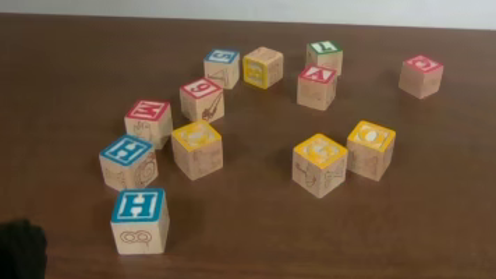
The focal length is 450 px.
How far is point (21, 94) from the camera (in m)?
0.470
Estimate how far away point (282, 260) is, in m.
0.292
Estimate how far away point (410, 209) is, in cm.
32.9
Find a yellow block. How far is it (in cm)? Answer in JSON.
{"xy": [318, 149], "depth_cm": 34.3}
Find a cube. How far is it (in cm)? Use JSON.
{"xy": [138, 221], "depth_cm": 28.3}
